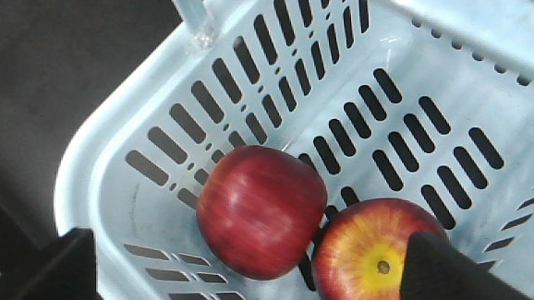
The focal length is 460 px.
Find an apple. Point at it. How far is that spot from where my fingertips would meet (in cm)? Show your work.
Where the fingertips would meet: pixel (258, 263), depth ≈ 12.0 cm
Apple: pixel (260, 203), depth ≈ 26.8 cm
Ahead = object depth − fingertip depth = 26.8 − 12.0 = 14.8 cm
Right of the fingertips ≈ 0.2 cm
Down from the fingertips ≈ 0.2 cm
Total distance = √(ahead² + right² + down²) = √(14.8² + 0.2² + 0.2²) = 14.8 cm
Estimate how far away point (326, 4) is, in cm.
27.7
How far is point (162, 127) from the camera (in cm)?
23.4
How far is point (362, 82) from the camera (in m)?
0.359
